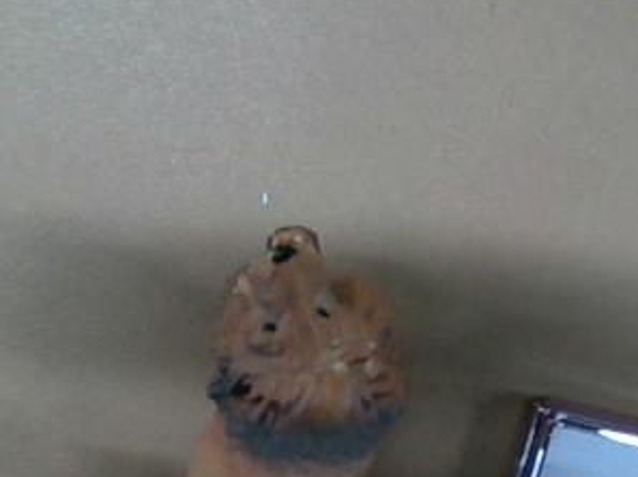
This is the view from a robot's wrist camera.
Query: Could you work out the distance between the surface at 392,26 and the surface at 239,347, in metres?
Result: 0.091
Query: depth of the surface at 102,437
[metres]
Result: 0.197
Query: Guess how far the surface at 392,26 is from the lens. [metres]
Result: 0.189
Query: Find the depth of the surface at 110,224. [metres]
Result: 0.191
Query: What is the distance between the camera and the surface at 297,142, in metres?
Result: 0.191
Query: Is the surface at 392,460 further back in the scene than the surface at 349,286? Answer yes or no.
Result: yes
